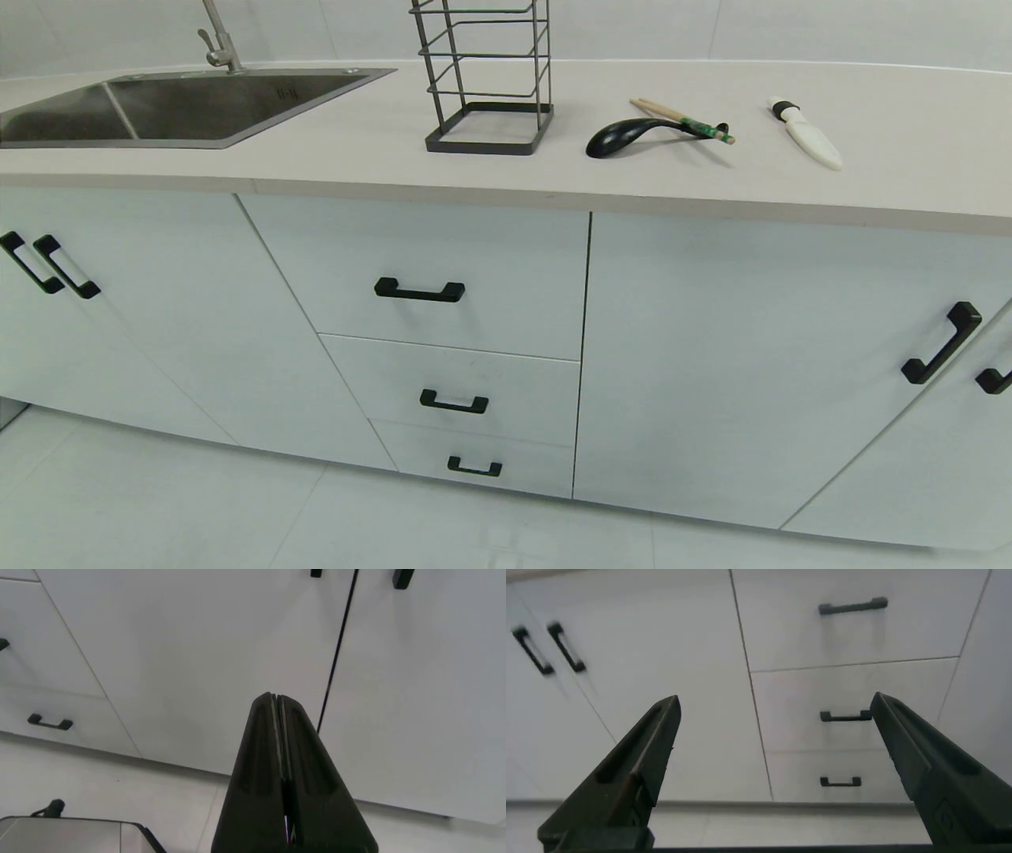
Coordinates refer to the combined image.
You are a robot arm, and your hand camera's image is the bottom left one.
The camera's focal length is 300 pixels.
[request] Between the cabinet doors near (192, 649) and the surface at (481, 778), which is nearer the lens?
A: the cabinet doors near (192, 649)
B: the surface at (481, 778)
[reply] A
[request] How much more distant from the viewpoint is the surface at (45, 756) than the surface at (276, 569)?
A: 0.529 metres
B: 0.260 metres
[reply] A
[request] Need depth of the surface at (89, 784) from the camera.
A: 0.804 metres
B: 0.308 metres
C: 0.498 metres
D: 1.298 metres
[reply] A
[request] Give me the depth of the surface at (313, 668).
A: 0.430 metres
B: 1.204 metres
C: 0.719 metres
[reply] A
[request] Distance from camera to the surface at (480, 571): does it exceed 0.13 metres?
A: Yes
B: No
[reply] A
